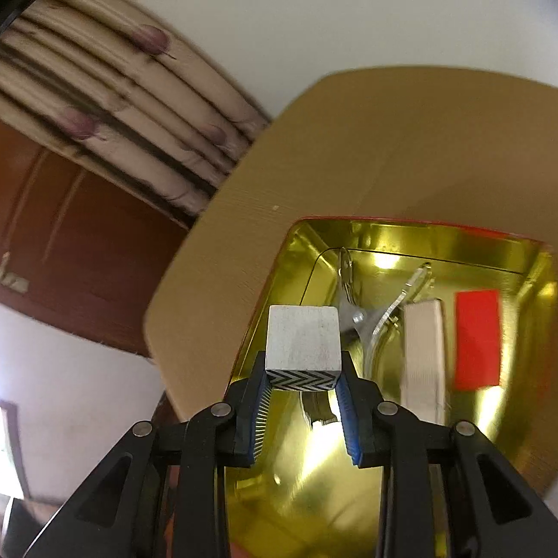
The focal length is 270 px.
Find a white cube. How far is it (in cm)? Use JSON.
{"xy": [304, 339], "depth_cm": 10.2}
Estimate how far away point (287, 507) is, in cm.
14.0
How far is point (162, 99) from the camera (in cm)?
49.7
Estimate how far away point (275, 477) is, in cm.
15.5
